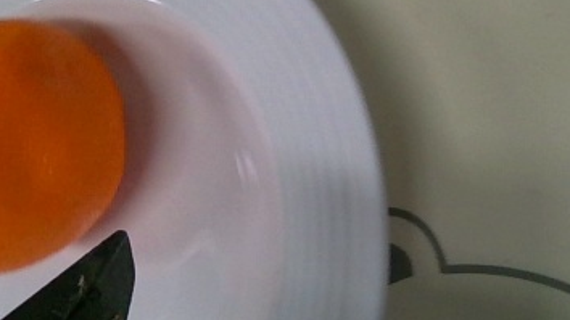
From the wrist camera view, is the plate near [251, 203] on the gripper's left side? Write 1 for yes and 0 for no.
1

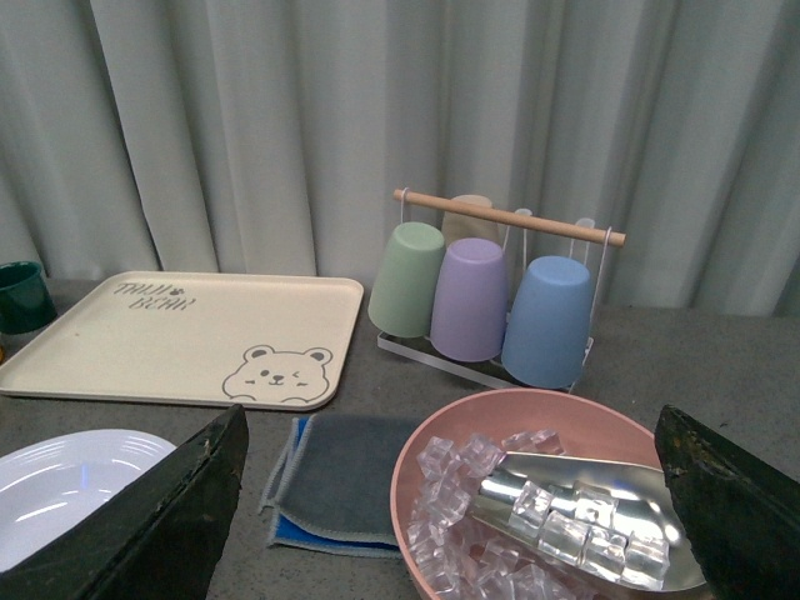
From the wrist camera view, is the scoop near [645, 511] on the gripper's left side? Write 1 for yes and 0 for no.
0

